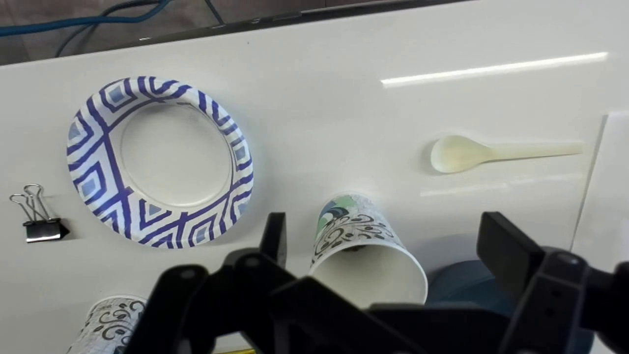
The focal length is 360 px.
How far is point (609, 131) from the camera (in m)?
0.327
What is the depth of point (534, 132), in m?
0.327
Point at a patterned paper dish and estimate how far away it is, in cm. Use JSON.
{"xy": [160, 165], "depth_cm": 33.0}
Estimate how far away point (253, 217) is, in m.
0.355
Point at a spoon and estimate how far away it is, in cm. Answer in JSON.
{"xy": [457, 154], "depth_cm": 32.9}
